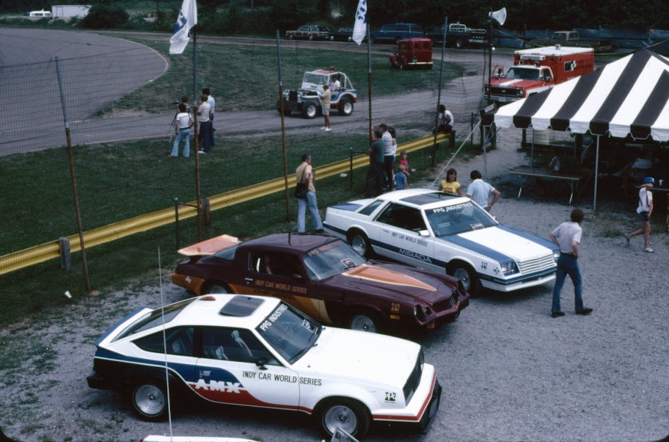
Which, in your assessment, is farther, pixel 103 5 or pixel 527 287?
pixel 103 5

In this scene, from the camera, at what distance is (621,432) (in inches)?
305

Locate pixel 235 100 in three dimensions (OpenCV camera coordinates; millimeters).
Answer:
(-4063, -4970, 30422)

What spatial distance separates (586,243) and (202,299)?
8.79 m

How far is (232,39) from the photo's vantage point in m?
55.0

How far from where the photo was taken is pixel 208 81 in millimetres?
32219

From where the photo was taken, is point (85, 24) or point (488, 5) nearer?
point (488, 5)

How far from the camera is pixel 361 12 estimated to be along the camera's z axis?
699 inches

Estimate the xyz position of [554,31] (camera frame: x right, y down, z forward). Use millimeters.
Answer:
(15994, -13705, 53594)

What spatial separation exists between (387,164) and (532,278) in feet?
21.5

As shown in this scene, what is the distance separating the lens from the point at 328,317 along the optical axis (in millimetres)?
9750

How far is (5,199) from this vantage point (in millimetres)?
16359

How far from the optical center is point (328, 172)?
1805 cm

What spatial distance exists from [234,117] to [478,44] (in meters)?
29.0

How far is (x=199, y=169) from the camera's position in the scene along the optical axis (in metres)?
19.5

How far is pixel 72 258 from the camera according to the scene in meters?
13.1

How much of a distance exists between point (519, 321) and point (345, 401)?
429 centimetres

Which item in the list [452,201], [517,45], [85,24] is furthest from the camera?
[85,24]

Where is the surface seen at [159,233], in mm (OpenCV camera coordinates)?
(-3460, 239, 14609)

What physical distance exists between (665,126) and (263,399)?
1162cm

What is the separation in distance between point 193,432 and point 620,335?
601 cm

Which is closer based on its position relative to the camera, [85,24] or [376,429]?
[376,429]

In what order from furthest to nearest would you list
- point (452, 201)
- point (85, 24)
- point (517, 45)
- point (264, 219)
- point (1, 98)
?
point (85, 24)
point (517, 45)
point (1, 98)
point (264, 219)
point (452, 201)
